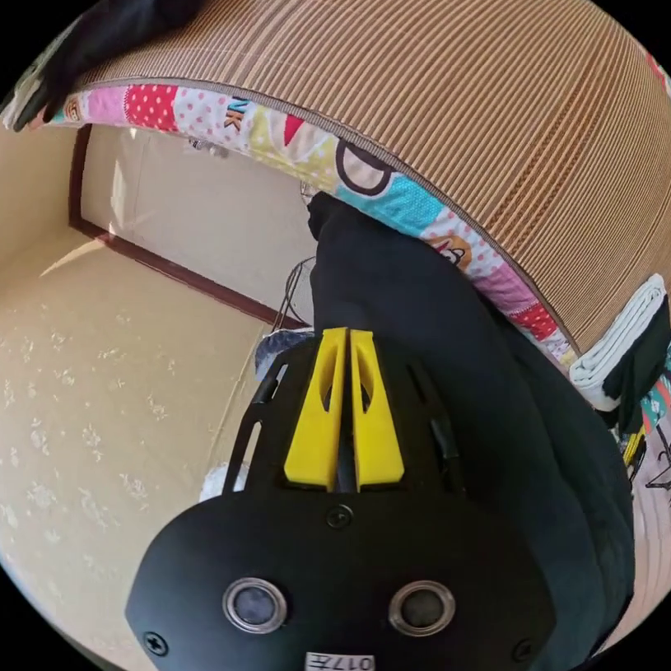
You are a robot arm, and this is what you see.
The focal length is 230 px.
Q: Give me the depth of the spot at pixel column 230, row 291.
A: 1.055 m.
Q: If you stretched a string from the spot at pixel column 237, row 260 straight to the spot at pixel column 230, row 291, how long would it be?
A: 0.173 m.
Q: Give the depth of the spot at pixel column 533, row 200 relative to the camera.
A: 0.187 m.
Q: Quick one: depth of the spot at pixel column 427, row 160?
A: 0.184 m.
